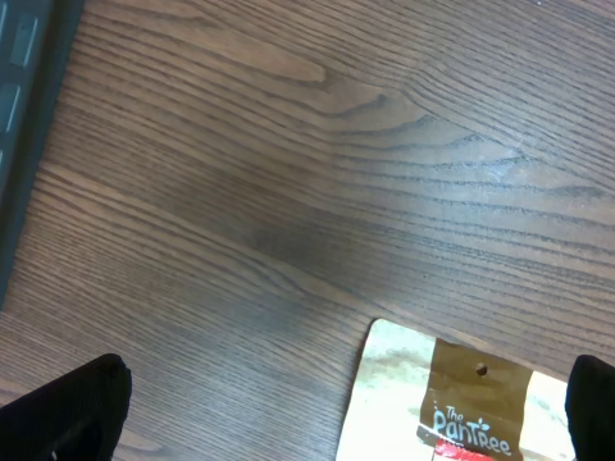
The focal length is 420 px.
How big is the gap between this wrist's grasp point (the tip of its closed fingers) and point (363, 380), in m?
0.19

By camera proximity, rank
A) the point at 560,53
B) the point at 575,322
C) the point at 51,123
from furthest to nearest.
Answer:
the point at 51,123, the point at 575,322, the point at 560,53

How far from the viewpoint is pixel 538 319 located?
0.26m

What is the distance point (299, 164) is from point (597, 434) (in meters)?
0.22

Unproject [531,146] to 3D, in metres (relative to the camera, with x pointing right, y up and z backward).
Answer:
(0.138, 0.052, -0.245)

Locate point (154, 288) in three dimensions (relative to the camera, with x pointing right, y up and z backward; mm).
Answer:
(-102, -40, -290)

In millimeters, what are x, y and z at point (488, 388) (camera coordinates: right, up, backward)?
(118, -103, -261)

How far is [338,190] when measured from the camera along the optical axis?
0.868 ft

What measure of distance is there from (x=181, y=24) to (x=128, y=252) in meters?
0.15

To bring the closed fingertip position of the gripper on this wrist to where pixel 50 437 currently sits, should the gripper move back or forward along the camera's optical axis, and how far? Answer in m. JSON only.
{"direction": "back", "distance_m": 0.021}

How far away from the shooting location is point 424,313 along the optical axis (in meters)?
0.27

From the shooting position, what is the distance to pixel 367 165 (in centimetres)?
26.0

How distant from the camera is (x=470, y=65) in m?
0.24

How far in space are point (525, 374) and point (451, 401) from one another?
0.06 m

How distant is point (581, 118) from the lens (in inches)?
9.41

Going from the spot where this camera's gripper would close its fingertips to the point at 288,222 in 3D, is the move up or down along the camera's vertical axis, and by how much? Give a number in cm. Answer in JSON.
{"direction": "up", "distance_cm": 3.9}

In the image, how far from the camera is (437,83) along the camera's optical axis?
0.25 m

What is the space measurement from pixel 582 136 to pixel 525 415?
182mm

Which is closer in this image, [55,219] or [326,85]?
[326,85]

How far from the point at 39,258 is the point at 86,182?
64 mm

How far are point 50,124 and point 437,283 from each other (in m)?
0.27

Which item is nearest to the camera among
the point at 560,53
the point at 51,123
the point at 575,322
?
the point at 560,53

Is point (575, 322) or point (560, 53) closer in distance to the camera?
point (560, 53)

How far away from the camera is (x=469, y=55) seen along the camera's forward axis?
0.798 feet

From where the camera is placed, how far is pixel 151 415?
0.30 m

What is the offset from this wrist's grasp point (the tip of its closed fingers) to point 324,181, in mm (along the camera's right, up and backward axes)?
(4, 65, -170)

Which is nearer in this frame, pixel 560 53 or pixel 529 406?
pixel 560 53
